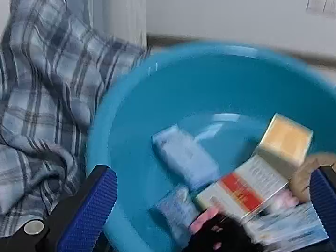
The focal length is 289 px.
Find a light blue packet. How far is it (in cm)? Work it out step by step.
Location: (184, 156)
Edges: (171, 171), (200, 144)
Size in pixels = √((200 - 171)² + (171 - 144)²) = 40 px
Physical size ≈ 5.0 cm
Depth = focal length × physical size / size in pixels = 289 × 5.0 / 40 = 36.1 cm
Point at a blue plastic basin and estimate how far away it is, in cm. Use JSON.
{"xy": [130, 131], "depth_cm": 32.2}
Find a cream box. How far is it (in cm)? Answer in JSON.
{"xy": [284, 138], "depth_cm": 35.4}
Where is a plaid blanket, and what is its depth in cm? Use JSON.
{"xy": [27, 112], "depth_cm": 30.7}
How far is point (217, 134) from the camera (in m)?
0.413
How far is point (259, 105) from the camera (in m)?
0.430
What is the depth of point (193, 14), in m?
1.369
